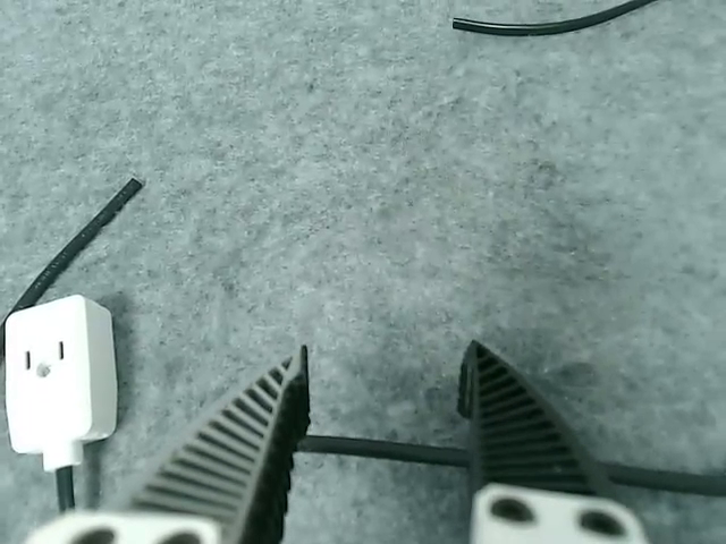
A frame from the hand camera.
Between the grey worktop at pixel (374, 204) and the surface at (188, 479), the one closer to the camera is the surface at (188, 479).
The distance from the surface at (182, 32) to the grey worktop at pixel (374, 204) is 14.2 centimeters.
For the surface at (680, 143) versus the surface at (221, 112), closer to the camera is the surface at (680, 143).
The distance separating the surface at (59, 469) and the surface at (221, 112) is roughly 15.4 centimeters.
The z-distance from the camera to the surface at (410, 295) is 18.3 centimeters.
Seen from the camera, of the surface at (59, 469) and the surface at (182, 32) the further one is the surface at (182, 32).
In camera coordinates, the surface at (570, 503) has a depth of 7.5 centimeters.
